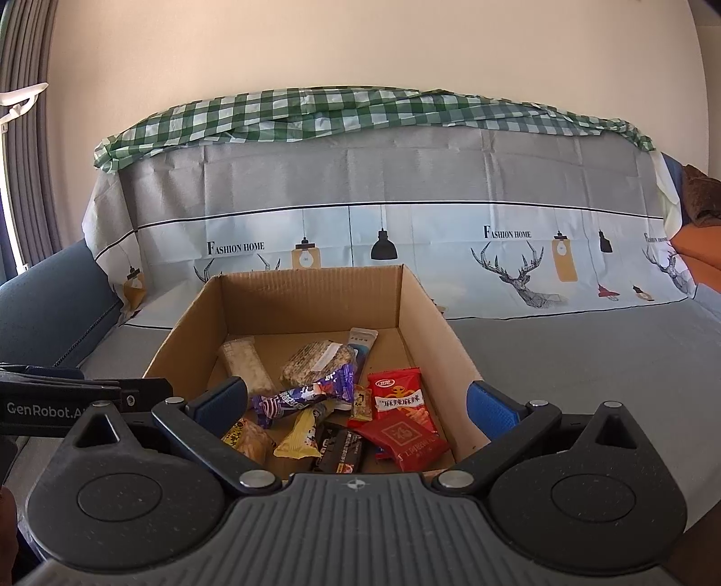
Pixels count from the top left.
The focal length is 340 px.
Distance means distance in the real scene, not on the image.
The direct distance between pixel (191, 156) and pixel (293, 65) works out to 36.8 centimetres.
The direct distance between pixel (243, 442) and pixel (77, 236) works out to 108.1 centimetres.
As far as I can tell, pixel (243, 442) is 26.8 centimetres from the camera.
